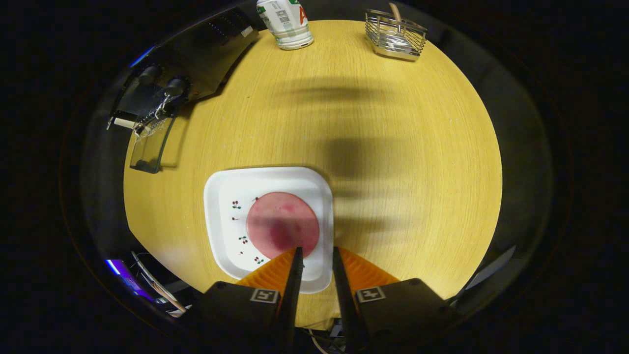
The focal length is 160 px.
Can you tell how far the spot at (313, 296) is from the camera?
Options: 7.8 cm | 17.1 cm
17.1 cm
Estimate the camera's range to the spot at (220, 98).
Options: 9.1 cm | 18.6 cm
18.6 cm
Of the two, the spot at (397, 287) and the spot at (261, 255), which is closest to the camera?
Options: the spot at (261, 255) | the spot at (397, 287)
the spot at (397, 287)
Please report the distance between the lens and the spot at (375, 233).
Options: 8.4 cm | 15.5 cm | 4.6 cm
15.5 cm
What distance separates the spot at (276, 69) from the camera?
Options: 17.1 cm | 11.5 cm
17.1 cm
how far away is the spot at (414, 122) from the camera in this shot
Options: 20.8 cm | 9.9 cm | 14.3 cm
14.3 cm
Checking: how far is the spot at (414, 122) from the spot at (276, 69)?
Options: 8.6 cm | 20.3 cm | 13.2 cm
20.3 cm
Can you estimate how far the spot at (220, 98) is from the spot at (375, 233)?
Options: 53.9 cm | 30.7 cm
30.7 cm
